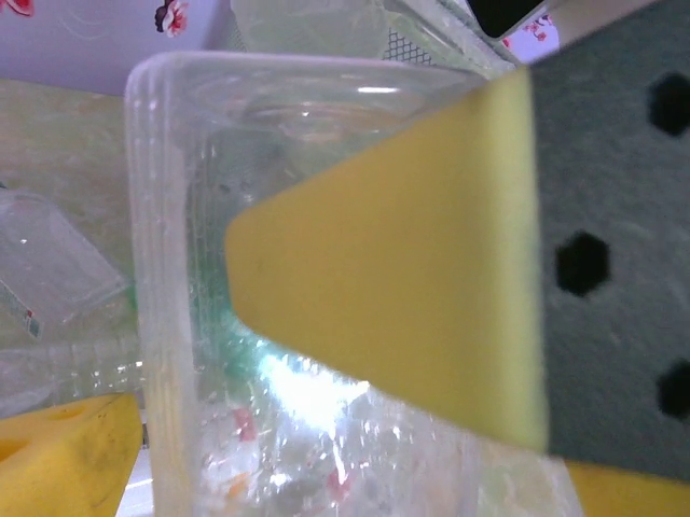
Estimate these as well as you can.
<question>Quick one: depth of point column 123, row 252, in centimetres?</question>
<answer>Around 36.3cm.</answer>
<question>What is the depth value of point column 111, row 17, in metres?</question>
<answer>Looks like 0.445m.</answer>
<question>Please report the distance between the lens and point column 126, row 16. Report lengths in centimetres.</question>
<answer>45.2cm from the camera.</answer>
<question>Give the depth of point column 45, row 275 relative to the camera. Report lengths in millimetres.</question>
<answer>It's 280mm away.</answer>
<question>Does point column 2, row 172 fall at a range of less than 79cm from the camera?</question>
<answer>yes</answer>
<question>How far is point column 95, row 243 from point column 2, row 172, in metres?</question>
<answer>They're about 0.094m apart.</answer>
